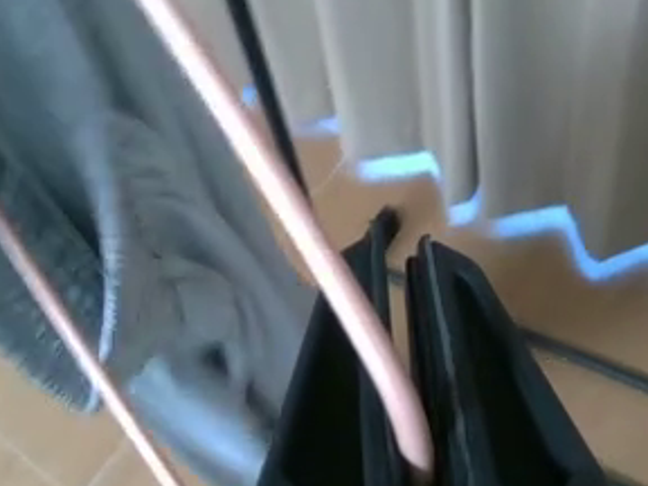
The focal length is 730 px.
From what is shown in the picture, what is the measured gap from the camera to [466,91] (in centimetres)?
101.6

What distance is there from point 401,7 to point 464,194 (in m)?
0.38

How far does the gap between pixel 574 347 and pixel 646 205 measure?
23.4 centimetres

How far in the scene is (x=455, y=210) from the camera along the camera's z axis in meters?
1.25

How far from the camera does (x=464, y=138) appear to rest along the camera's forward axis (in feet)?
3.62

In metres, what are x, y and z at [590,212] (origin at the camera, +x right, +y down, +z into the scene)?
(0.397, -0.044, 1.084)

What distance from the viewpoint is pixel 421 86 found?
1.04 m

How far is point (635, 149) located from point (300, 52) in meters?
0.52

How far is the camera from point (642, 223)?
1.03 m

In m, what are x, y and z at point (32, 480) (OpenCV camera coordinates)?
(-0.466, 0.381, 1.164)

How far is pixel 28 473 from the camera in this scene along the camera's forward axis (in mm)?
1171

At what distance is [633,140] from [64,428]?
96.5cm

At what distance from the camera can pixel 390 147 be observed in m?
1.18

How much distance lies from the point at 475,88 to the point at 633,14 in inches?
9.83

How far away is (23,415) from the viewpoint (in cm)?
122.7

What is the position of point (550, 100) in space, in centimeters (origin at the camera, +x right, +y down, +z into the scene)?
(28.8, -18.0, 93.7)

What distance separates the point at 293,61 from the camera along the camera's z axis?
117.1 centimetres

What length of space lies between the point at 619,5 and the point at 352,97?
425mm
